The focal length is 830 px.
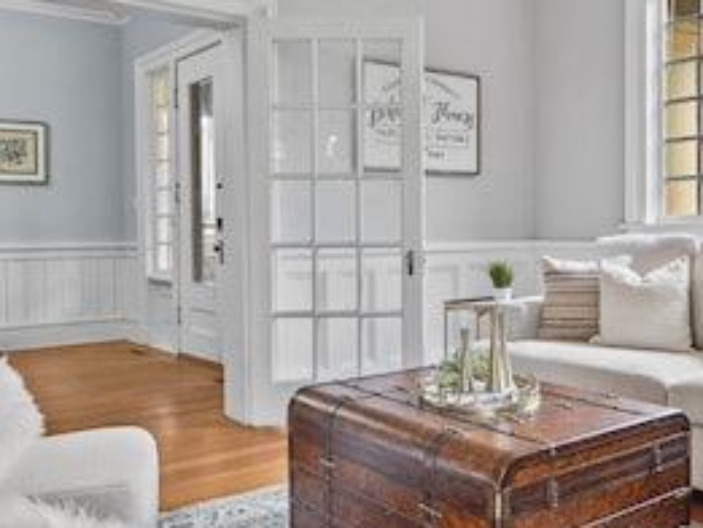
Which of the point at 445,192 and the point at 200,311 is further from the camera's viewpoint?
the point at 200,311

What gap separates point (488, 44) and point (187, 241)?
266 cm

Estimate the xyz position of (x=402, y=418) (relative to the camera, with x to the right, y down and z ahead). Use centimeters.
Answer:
(15, 41, 222)

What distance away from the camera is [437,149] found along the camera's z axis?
4.84m

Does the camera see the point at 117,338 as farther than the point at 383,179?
Yes

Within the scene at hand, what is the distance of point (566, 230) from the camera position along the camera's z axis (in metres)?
5.04

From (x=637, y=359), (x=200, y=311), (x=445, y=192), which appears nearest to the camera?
(x=637, y=359)

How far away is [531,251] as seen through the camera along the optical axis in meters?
5.17

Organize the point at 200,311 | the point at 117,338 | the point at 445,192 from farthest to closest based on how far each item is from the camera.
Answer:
1. the point at 117,338
2. the point at 200,311
3. the point at 445,192

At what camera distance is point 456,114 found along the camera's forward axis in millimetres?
4893

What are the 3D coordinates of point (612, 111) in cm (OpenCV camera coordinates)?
(155, -90, 467)

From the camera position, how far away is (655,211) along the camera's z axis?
4.49 m

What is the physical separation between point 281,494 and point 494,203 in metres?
2.55

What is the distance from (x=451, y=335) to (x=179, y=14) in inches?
86.9

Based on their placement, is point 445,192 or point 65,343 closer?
point 445,192

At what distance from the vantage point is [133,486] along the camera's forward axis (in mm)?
1947

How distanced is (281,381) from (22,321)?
344 cm

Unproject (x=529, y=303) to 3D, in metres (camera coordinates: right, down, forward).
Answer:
(0.87, 0.18, 3.92)

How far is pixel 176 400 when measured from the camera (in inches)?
192

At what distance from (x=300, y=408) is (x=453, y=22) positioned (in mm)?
3065

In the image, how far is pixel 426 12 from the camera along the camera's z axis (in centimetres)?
474

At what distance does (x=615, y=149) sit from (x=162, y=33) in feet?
11.7

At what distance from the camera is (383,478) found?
7.14 ft
